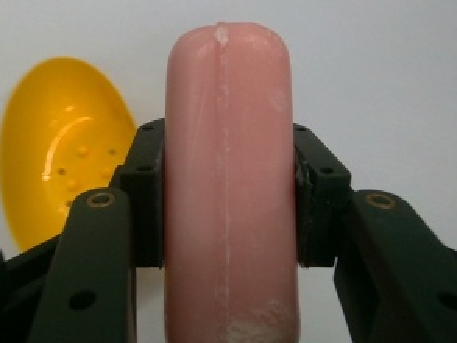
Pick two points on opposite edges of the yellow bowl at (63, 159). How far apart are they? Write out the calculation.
Physical size ≈ 8.3 cm
Edge pixels: (0, 195), (111, 84)
Size in pixels = √((111 - 0)² + (195 - 84)²) = 157 px
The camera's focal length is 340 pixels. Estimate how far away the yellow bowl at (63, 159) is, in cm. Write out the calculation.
Depth = focal length × physical size / size in pixels = 340 × 8.3 / 157 = 18.0 cm
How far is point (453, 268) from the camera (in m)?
0.06
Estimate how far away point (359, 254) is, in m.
0.07
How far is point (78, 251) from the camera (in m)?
0.06
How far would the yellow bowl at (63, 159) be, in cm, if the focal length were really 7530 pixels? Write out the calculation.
Depth = focal length × physical size / size in pixels = 7530 × 8.3 / 157 = 398.1 cm
